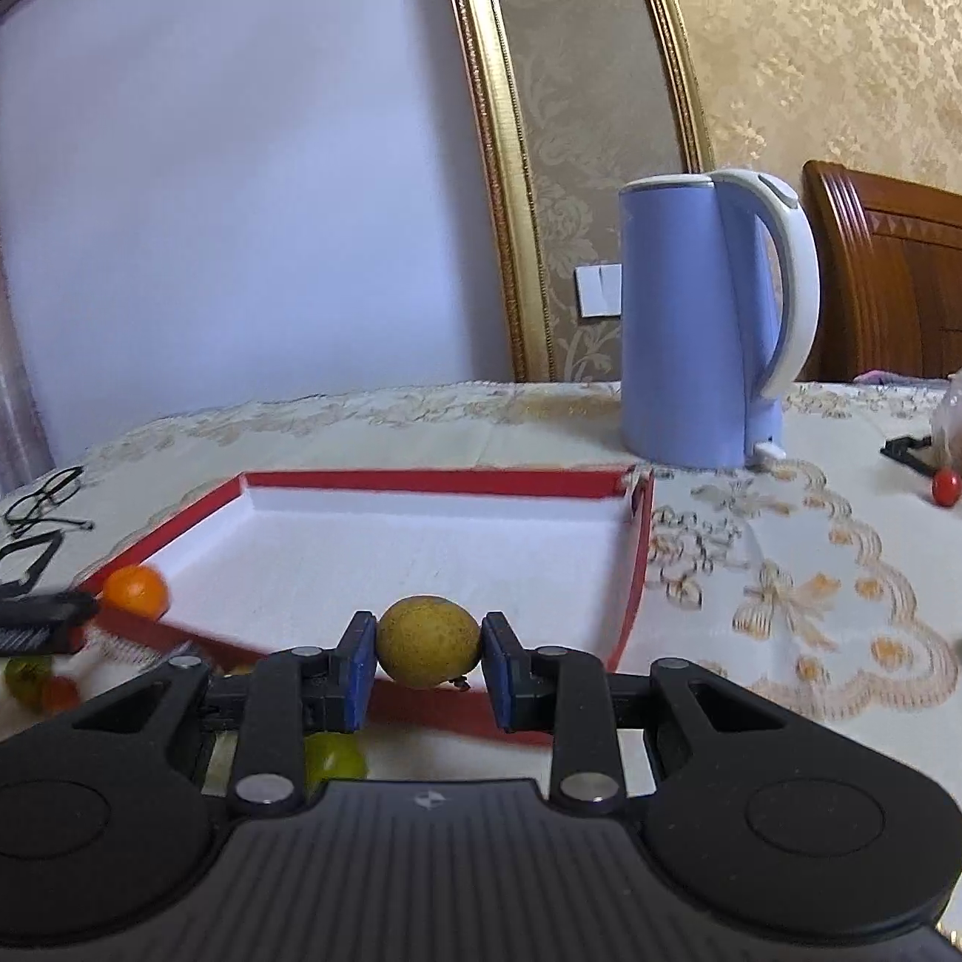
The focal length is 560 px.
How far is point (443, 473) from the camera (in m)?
0.39
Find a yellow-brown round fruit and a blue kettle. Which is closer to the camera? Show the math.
Yellow-brown round fruit: at (427, 640), depth ≈ 12.7 cm
Blue kettle: at (702, 317), depth ≈ 36.6 cm
Compare the depths: 12.7 < 36.6
Answer: yellow-brown round fruit
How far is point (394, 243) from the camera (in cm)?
100.0
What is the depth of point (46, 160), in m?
0.96
